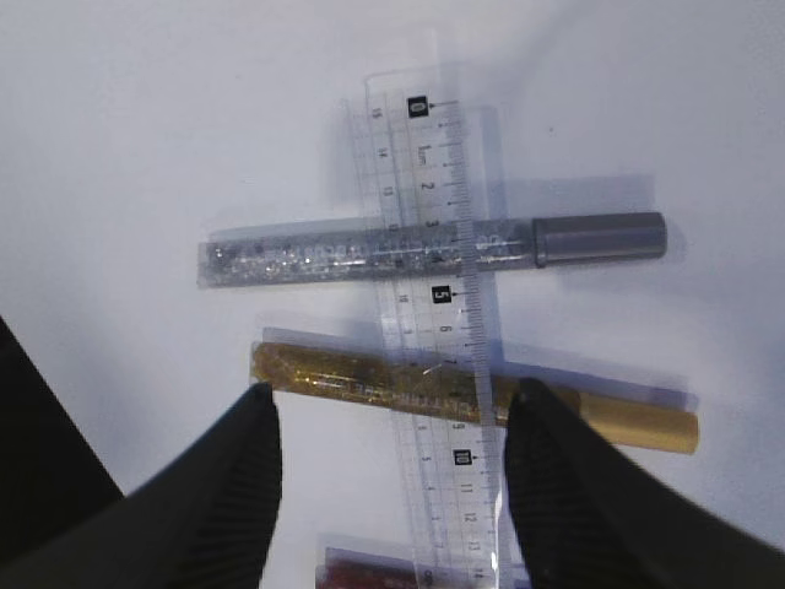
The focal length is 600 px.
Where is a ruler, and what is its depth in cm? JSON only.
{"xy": [410, 123], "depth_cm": 16.9}
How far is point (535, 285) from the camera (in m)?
0.18
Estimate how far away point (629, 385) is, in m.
0.18
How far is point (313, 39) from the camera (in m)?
0.17
